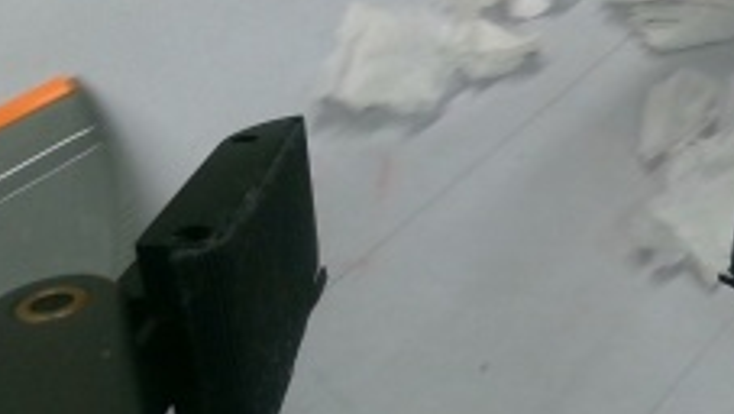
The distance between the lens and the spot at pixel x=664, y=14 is 0.25 m.
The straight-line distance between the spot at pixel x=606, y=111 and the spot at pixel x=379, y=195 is 0.08 m.
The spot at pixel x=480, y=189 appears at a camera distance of 0.23 m.
